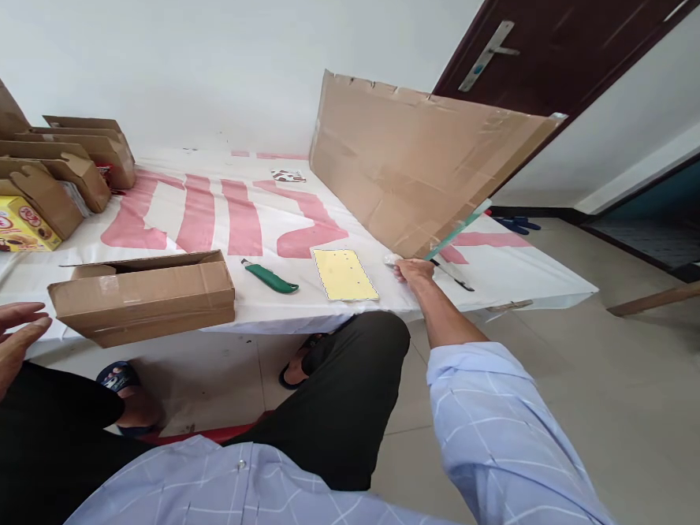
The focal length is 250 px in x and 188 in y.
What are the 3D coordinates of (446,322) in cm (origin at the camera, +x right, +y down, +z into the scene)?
(14.1, 12.2, 44.5)

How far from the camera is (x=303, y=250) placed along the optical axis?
63.5cm

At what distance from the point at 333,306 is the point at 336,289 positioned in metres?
0.053

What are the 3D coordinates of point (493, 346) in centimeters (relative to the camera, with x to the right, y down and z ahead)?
(17.6, 14.3, 38.6)

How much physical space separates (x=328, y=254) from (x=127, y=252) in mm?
483

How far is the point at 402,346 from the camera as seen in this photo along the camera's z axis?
19.72 inches

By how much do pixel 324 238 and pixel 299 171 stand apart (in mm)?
558

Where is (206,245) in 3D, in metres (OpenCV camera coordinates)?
(-0.355, -0.056, 0.553)

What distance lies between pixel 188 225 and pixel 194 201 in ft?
0.501

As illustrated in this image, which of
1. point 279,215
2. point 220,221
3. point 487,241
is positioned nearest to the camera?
point 220,221

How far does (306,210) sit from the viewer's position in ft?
2.580

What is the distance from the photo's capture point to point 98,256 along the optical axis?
0.424 meters

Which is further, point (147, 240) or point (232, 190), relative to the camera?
point (232, 190)

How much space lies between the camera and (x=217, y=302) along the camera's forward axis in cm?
33.9

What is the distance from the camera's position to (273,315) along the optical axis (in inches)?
18.19

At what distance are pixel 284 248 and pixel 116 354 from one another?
0.764 metres

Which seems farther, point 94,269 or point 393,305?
point 393,305

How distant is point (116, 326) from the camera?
284 mm

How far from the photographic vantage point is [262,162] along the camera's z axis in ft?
3.438

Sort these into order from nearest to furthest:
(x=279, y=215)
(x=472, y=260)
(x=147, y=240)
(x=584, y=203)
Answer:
(x=147, y=240) → (x=279, y=215) → (x=472, y=260) → (x=584, y=203)

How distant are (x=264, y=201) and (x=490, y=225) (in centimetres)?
82.0

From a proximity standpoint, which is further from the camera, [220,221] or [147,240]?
[220,221]

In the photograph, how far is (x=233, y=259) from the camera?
0.540 m
